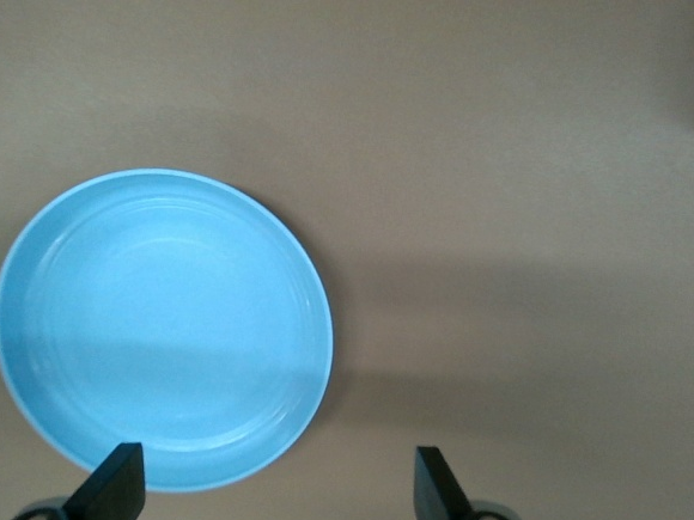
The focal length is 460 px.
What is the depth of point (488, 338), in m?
0.293
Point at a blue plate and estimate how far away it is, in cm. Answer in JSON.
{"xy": [160, 313], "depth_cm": 28.6}
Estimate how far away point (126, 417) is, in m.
0.299
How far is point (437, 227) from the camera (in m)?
0.279
